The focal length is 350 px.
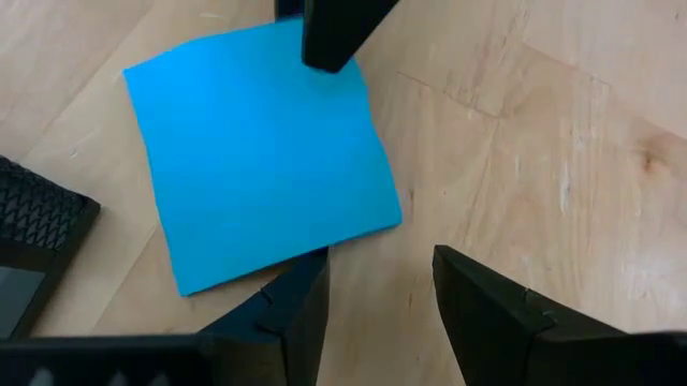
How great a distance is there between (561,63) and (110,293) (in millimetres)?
188

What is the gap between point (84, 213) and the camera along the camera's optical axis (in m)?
0.10

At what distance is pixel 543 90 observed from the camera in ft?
0.47

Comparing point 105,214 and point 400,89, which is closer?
point 105,214

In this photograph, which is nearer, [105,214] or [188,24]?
[105,214]

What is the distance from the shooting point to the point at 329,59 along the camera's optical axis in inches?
3.98

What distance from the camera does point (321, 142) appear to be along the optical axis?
4.35 inches

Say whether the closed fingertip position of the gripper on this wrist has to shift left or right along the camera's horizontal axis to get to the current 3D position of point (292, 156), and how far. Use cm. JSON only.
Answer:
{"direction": "left", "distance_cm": 2.7}

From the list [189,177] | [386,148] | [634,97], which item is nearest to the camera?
[189,177]

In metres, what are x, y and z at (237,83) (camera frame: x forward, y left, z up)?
(0.109, 0.034, 0.036)

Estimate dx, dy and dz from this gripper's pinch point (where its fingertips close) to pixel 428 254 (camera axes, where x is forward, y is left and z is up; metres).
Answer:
(0.004, -0.017, 0.000)

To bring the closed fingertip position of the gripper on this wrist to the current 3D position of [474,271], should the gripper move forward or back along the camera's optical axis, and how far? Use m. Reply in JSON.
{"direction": "back", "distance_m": 0.026}

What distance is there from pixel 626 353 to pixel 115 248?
11.6 cm

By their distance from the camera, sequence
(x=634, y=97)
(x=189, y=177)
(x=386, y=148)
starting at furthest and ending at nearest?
(x=634, y=97), (x=386, y=148), (x=189, y=177)

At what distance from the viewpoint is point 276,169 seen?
0.344ft

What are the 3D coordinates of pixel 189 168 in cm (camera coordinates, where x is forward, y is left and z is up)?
(10.2, 4.6, 0.8)

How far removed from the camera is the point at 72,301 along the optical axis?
0.09 m

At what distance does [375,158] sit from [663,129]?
0.13m

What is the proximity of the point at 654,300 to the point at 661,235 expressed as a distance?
2.6 centimetres

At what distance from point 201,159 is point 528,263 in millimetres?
112

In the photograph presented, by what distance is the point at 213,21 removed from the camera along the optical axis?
12.9 cm

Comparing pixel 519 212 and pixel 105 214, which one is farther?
pixel 519 212

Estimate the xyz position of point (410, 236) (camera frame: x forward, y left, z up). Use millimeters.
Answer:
(115, -21, -13)

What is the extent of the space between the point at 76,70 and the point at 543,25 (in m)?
0.19

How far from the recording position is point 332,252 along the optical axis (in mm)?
110

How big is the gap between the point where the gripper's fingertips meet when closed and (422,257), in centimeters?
1.5

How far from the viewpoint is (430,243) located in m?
0.12
